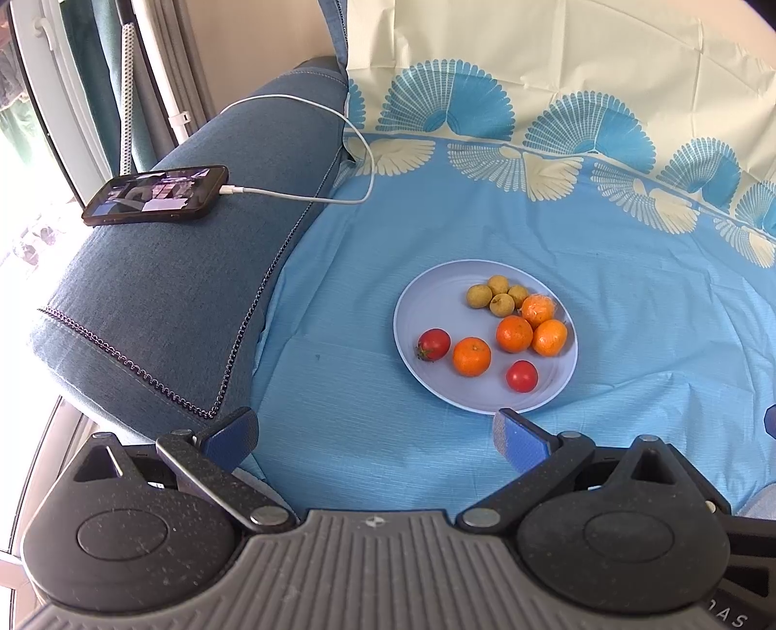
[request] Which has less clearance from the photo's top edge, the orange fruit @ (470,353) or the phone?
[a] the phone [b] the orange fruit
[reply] a
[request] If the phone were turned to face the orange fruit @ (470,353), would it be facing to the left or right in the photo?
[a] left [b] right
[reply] b
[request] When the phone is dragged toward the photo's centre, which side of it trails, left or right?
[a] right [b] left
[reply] b
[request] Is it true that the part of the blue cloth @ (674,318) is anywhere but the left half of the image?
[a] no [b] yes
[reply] b
